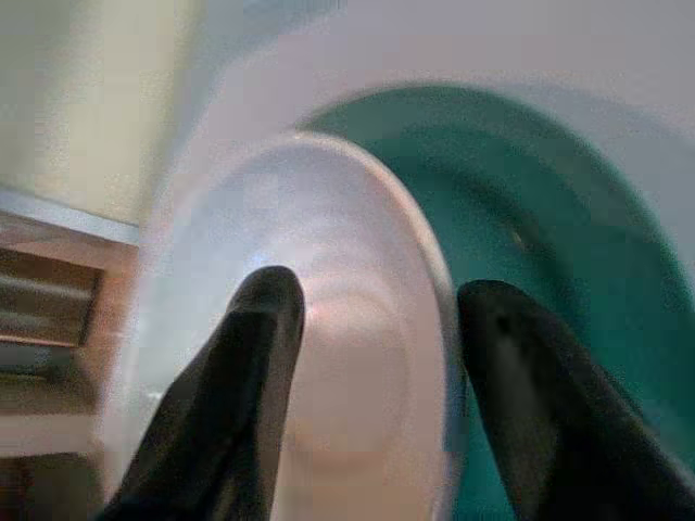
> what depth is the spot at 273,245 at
155 millimetres
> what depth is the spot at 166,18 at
405 millimetres
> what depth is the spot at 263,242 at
155 millimetres
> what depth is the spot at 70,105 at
357 millimetres
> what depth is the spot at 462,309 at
88 millimetres
